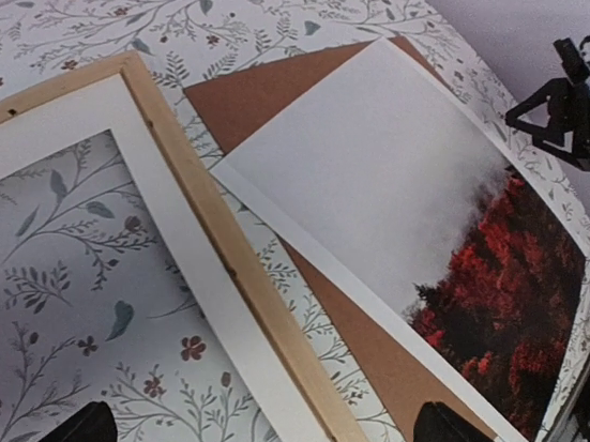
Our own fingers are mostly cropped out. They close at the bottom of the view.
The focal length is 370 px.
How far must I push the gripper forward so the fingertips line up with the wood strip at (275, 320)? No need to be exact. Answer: 11 cm
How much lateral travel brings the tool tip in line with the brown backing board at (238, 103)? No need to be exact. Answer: left: 2 cm
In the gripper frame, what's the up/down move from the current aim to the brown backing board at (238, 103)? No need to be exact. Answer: up: 7 cm
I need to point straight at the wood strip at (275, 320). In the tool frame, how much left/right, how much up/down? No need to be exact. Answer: right: 1 cm, then down: 5 cm
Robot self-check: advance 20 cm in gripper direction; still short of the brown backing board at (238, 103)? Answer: yes
